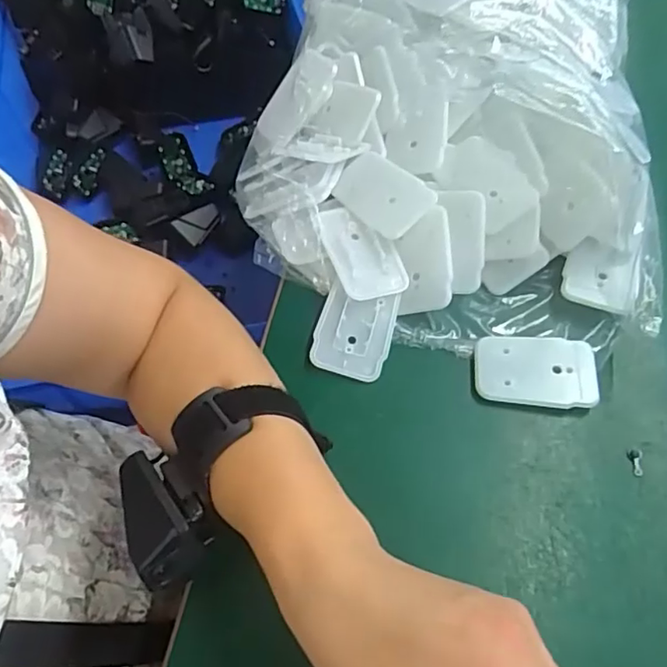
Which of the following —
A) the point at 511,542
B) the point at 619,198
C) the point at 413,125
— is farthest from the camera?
the point at 413,125

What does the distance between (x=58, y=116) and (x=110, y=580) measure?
597 millimetres

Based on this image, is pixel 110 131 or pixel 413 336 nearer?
pixel 413 336

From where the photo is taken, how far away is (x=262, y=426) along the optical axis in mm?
265

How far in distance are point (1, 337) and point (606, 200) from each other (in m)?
0.32

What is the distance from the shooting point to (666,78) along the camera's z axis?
0.50m

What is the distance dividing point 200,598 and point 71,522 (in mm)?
114

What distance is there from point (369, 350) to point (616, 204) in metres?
0.17

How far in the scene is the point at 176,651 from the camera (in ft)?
0.95

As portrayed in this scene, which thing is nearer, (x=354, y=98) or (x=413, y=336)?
(x=413, y=336)

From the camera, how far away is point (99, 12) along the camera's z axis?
2.336ft

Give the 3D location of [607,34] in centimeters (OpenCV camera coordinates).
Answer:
(20.3, -22.1, 43.4)

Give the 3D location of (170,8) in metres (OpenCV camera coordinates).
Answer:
(-0.192, -0.385, 0.695)

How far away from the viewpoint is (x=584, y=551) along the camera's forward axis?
301 millimetres

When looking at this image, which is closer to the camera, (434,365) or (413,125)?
(434,365)

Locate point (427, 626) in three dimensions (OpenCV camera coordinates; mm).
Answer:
(31, 96, 192)

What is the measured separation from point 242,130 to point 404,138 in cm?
40.4

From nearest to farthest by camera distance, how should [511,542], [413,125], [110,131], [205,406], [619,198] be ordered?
[205,406]
[511,542]
[619,198]
[413,125]
[110,131]

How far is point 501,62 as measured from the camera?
1.348 ft

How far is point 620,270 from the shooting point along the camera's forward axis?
35.8cm

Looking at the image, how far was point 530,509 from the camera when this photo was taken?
1.022ft

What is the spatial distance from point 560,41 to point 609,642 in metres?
0.38

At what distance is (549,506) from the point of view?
0.31 m
